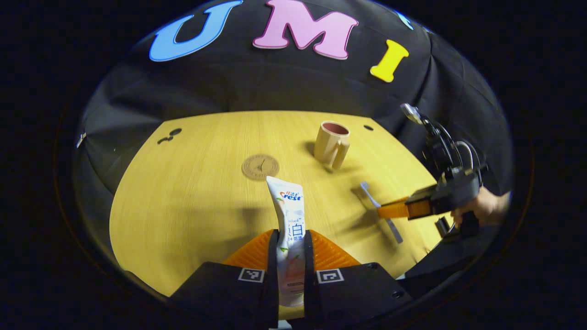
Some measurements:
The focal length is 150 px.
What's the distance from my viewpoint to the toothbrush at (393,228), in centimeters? I'd estimate 24.1 cm.
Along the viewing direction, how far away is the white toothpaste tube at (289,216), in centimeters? 12.9 cm or so.
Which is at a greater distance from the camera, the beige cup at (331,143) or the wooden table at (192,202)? The beige cup is farther.
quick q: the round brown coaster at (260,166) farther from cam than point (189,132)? no
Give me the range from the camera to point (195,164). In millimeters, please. I'd estimate 314 mm.
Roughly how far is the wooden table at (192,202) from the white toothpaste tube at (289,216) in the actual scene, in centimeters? 22.8 cm or so.
